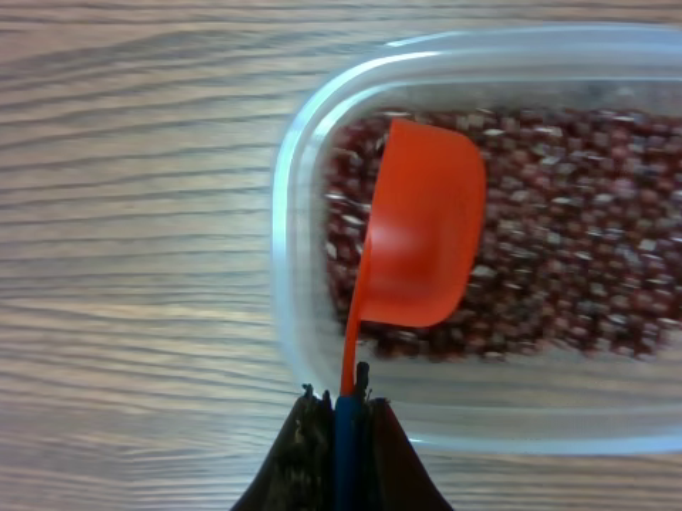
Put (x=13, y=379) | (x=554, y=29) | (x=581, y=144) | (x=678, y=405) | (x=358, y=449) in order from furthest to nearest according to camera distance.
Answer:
1. (x=13, y=379)
2. (x=678, y=405)
3. (x=554, y=29)
4. (x=581, y=144)
5. (x=358, y=449)

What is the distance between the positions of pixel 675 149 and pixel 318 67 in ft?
0.445

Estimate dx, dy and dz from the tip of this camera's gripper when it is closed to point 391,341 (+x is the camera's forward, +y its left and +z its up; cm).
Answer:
(7.9, -1.6, 0.2)

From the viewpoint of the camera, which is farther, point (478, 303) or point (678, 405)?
point (678, 405)

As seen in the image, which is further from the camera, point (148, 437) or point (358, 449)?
point (148, 437)

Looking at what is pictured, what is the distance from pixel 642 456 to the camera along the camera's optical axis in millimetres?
209

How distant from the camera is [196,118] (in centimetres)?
19.8

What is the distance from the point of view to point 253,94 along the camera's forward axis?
0.639 ft

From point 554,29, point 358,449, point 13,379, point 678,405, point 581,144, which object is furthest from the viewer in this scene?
point 13,379

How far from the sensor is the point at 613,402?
20.6 centimetres

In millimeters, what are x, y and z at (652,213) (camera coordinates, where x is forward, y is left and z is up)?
(160, -112, 15)

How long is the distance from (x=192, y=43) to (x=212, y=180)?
5.7 centimetres

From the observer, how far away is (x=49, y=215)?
211 mm

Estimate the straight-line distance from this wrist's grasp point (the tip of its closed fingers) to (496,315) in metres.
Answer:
0.096

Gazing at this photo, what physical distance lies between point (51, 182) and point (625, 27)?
251mm

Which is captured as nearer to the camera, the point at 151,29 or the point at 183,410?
the point at 151,29

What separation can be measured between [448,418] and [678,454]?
109 mm

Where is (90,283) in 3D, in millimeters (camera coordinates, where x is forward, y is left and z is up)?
(216, 115, -13)

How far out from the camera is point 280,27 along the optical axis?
0.189m

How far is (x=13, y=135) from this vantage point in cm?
20.6

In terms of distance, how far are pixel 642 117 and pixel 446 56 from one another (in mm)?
75

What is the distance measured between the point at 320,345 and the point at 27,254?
14.1 centimetres

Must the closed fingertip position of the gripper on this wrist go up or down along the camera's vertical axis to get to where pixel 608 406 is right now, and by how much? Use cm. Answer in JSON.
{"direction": "down", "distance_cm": 3.5}

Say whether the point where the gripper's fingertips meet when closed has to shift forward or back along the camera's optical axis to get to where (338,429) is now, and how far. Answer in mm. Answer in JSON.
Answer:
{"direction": "back", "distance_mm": 18}

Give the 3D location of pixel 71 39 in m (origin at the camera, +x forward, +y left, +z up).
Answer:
(0.197, 0.113, 0.092)

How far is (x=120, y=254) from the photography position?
0.695 ft

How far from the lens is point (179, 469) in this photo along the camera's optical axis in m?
0.229
